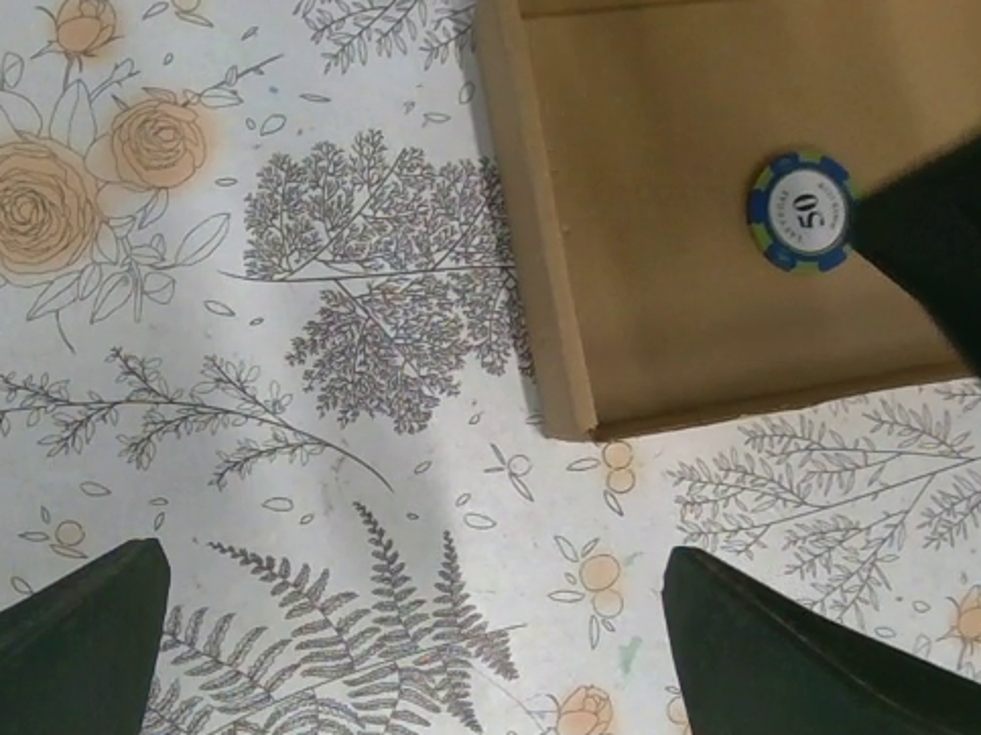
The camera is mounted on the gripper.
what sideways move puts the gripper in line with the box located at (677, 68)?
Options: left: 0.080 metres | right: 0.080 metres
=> right: 0.080 metres
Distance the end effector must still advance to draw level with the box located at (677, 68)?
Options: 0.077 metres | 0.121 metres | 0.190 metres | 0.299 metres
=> 0.190 metres
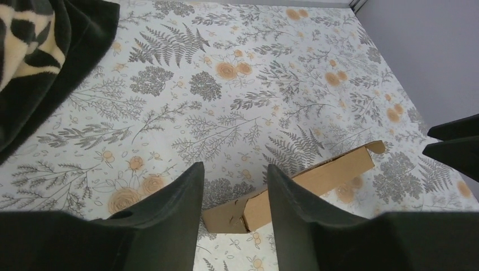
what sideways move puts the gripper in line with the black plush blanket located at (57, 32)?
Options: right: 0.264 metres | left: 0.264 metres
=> left: 0.264 metres
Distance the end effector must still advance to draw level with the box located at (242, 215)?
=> 0.007 metres
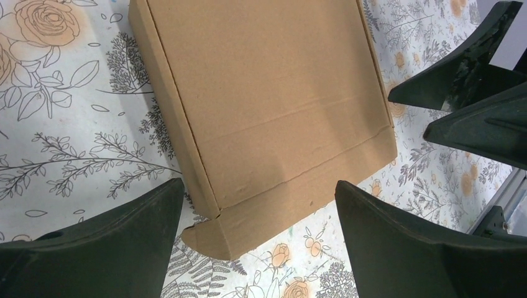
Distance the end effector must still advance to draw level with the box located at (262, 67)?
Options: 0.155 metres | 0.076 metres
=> 0.076 metres
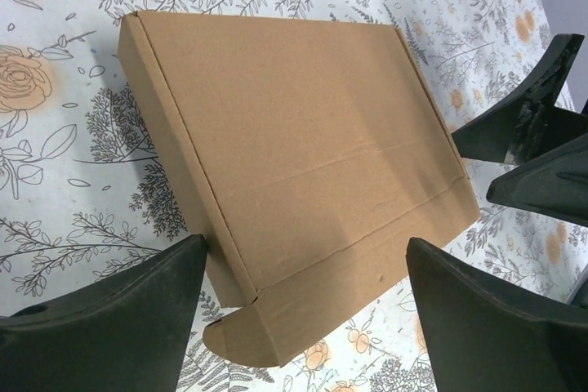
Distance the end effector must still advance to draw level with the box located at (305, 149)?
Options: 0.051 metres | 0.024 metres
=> 0.051 metres
